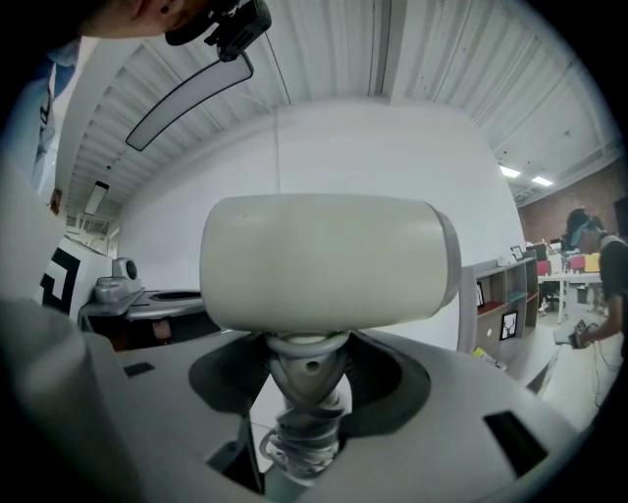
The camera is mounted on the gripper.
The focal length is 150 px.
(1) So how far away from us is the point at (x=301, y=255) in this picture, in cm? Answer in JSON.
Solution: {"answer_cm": 6.0}
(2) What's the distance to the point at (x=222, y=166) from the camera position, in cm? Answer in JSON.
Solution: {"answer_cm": 98.6}
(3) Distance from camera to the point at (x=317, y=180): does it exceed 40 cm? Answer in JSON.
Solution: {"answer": true}
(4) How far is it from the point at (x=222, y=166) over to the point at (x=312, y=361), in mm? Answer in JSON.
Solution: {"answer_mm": 1388}
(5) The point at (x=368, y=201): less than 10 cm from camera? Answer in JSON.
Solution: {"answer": true}
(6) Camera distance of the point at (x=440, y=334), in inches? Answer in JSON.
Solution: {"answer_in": 24.0}
